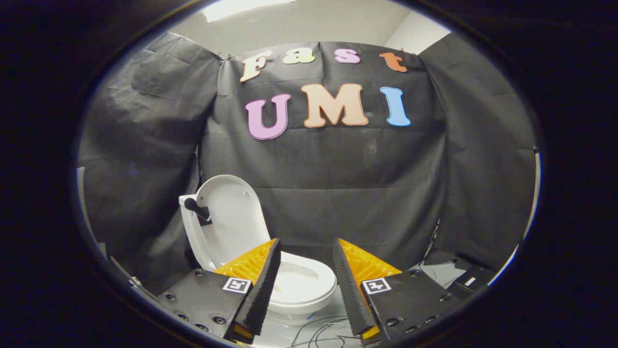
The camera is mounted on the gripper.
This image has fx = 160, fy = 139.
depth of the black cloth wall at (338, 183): about 81.1 cm
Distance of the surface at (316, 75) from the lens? about 73.9 cm
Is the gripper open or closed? The gripper is open.
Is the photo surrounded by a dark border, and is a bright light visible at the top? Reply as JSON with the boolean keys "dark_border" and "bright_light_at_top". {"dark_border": true, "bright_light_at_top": true}
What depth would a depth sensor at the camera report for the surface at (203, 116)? about 75.1 cm
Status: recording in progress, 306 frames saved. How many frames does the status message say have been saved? The status message says 306 frames have been saved.
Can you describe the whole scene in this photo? A white toilet with its lid raised stands in a space lined with black cloth, and colorful letters on the cloth behind it spell "Fast UMI". Two gripper fingers with orange and black parts reach in from the bottom, and some dark cables lie on the floor.
